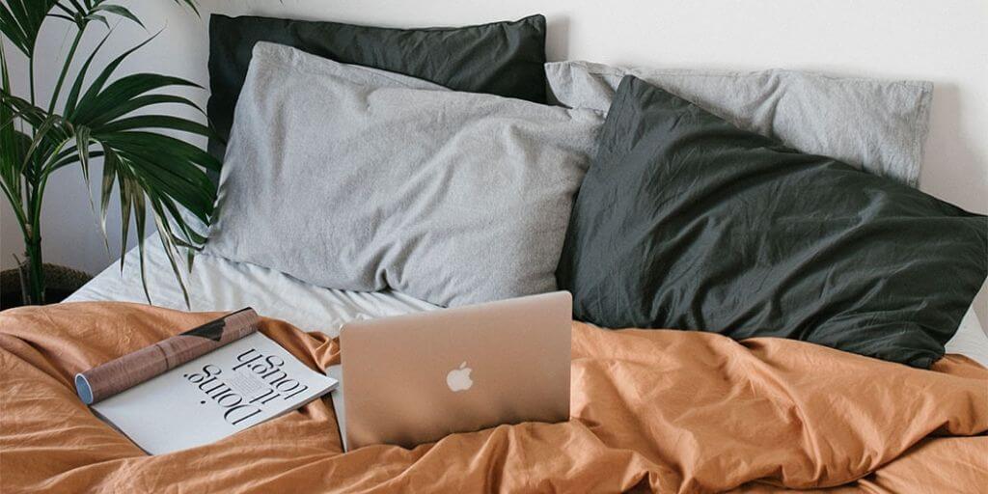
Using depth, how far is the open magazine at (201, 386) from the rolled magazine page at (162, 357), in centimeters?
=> About 6.8 cm
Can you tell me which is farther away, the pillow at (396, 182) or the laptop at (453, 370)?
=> The pillow
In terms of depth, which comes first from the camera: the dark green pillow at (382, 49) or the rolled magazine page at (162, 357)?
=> The rolled magazine page
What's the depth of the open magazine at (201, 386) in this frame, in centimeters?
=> About 206.5 cm
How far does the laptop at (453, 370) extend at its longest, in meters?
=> About 0.294 m
